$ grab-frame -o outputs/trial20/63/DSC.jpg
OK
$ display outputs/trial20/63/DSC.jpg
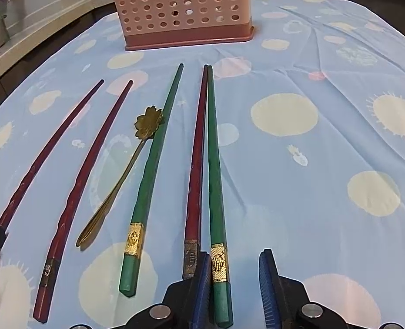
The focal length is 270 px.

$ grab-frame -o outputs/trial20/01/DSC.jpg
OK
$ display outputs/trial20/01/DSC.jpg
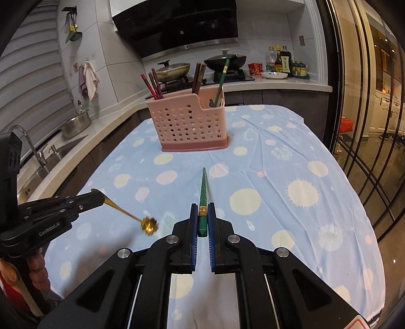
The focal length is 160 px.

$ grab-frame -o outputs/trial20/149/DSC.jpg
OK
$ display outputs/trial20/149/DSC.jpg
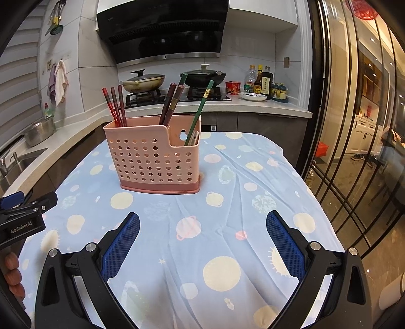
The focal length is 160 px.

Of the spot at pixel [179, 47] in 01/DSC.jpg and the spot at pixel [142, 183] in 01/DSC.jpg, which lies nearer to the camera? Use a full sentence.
Comparing how far the spot at pixel [179, 47] in 01/DSC.jpg and the spot at pixel [142, 183] in 01/DSC.jpg are from the camera, the nearer is the spot at pixel [142, 183] in 01/DSC.jpg.

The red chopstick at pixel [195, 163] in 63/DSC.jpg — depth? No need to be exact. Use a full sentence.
By my estimate, the red chopstick at pixel [195, 163] in 63/DSC.jpg is 18 cm from the camera.

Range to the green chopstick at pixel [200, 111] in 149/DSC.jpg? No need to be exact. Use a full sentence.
The range from the camera to the green chopstick at pixel [200, 111] in 149/DSC.jpg is 28 cm.

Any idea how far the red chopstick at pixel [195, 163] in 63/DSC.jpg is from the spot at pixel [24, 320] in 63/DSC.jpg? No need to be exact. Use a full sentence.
The distance separating the red chopstick at pixel [195, 163] in 63/DSC.jpg and the spot at pixel [24, 320] in 63/DSC.jpg is roughly 15 cm.

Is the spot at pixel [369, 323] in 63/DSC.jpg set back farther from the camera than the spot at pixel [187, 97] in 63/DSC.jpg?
No.

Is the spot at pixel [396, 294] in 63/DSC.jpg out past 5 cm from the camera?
Yes.

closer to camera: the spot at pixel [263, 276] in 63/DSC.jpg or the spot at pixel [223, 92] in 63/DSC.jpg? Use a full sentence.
When the spot at pixel [263, 276] in 63/DSC.jpg and the spot at pixel [223, 92] in 63/DSC.jpg are compared by distance to the camera, the closer is the spot at pixel [263, 276] in 63/DSC.jpg.

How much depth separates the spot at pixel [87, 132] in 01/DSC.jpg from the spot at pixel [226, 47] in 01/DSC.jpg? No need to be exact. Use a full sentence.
Along the optical axis, the spot at pixel [226, 47] in 01/DSC.jpg lies beyond the spot at pixel [87, 132] in 01/DSC.jpg by 37 cm.

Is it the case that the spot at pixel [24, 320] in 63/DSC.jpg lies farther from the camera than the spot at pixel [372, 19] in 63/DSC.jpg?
No.

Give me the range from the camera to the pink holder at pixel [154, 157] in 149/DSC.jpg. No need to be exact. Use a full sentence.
The camera is separated from the pink holder at pixel [154, 157] in 149/DSC.jpg by 27 cm.

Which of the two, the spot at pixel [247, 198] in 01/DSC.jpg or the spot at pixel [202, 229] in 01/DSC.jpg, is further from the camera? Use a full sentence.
Checking the spot at pixel [247, 198] in 01/DSC.jpg against the spot at pixel [202, 229] in 01/DSC.jpg, the farther from the camera turns out to be the spot at pixel [247, 198] in 01/DSC.jpg.

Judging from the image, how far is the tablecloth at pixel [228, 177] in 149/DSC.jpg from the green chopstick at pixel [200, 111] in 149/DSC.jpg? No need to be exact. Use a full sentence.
The distance from the tablecloth at pixel [228, 177] in 149/DSC.jpg to the green chopstick at pixel [200, 111] in 149/DSC.jpg is 16 cm.

